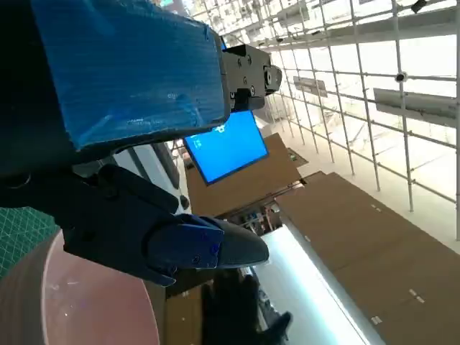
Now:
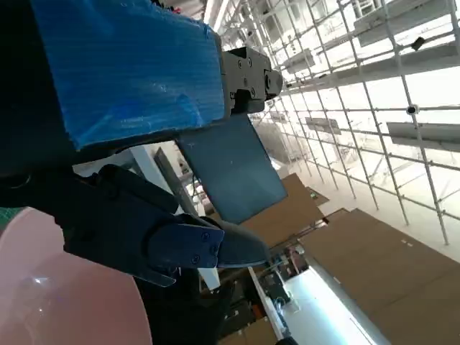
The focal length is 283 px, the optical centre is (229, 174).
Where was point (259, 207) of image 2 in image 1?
[240, 166]
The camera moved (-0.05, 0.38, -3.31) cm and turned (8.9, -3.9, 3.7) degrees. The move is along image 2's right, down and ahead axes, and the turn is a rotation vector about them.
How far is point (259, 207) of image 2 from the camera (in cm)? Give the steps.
In image 1: (240, 166)
Lens distortion: small
With the camera's turn undone = (240, 166) rotated by (-8.9, 3.9, -3.7) degrees = (260, 209)
Shift in y = 209 - 207 = 2 px, too small to triangulate
Estimated depth: about 141.1 cm
